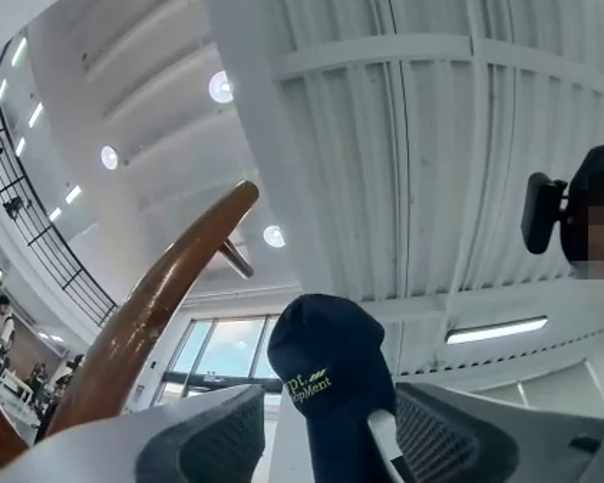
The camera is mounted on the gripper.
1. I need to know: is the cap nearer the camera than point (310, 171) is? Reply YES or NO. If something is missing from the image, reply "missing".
YES
